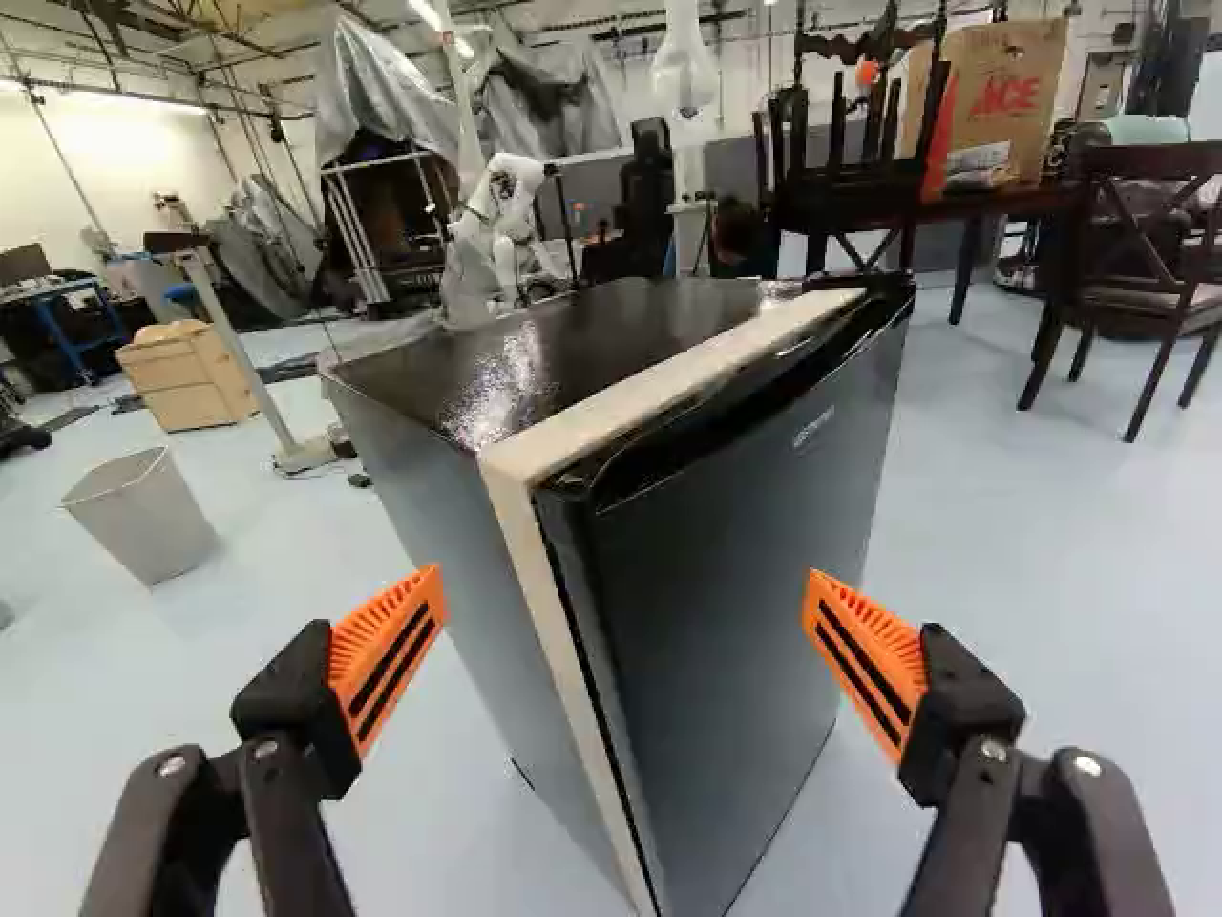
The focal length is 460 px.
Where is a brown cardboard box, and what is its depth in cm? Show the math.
Position in the image: (180, 367)
Endpoints: (155, 326), (216, 425)
Apparent size = sqrt((216 - 155)^2 + (425 - 326)^2) = 116 px
Real size: about 69.7 cm
Depth = focal length * real size / apparent size = 460 * 69.7 / 116 = 276.4 cm
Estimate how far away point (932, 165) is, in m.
1.981
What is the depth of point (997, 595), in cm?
110.2
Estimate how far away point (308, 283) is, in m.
6.639
